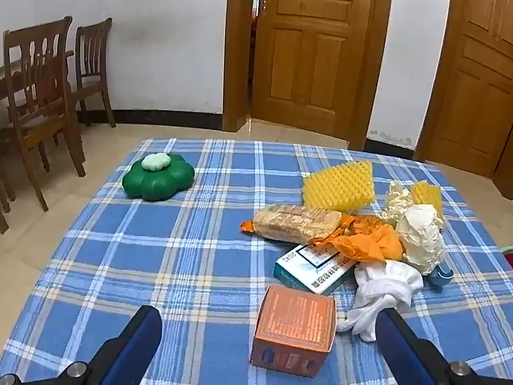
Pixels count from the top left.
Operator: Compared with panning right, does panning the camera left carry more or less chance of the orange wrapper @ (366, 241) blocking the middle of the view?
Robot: less
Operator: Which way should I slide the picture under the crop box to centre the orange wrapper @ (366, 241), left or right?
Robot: left
